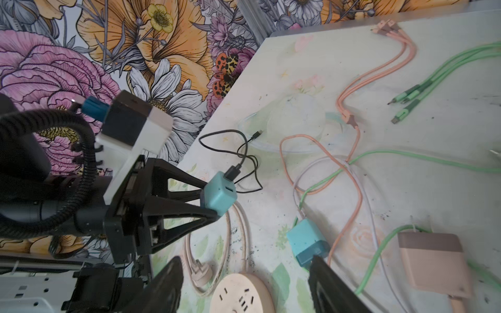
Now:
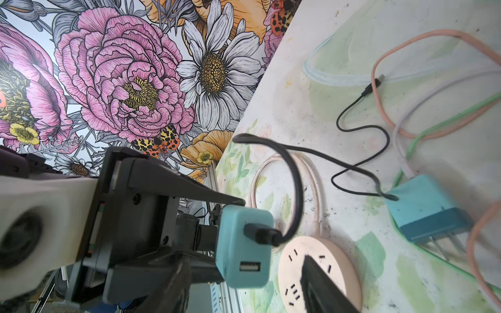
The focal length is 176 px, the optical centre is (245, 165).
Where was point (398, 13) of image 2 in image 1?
[293, 112]
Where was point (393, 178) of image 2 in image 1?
[292, 221]
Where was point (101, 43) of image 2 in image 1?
[19, 65]
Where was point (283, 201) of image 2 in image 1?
[216, 243]
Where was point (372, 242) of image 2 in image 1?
[282, 271]
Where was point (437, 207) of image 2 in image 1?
[313, 240]
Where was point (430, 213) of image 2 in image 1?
[309, 244]
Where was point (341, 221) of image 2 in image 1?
[261, 257]
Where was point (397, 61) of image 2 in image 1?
[293, 141]
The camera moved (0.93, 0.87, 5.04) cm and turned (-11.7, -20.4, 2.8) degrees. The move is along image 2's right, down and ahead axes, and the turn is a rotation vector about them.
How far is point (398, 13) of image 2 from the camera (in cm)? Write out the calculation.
Match in image 1: (293, 112)
Lens distortion: small, but non-square pixels can throw off triangulation
Estimated depth ≈ 23.6 cm
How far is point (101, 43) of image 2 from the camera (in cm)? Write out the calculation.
Match in image 1: (19, 65)
Lens distortion: small, but non-square pixels can throw off triangulation
Estimated depth ≈ 44.8 cm
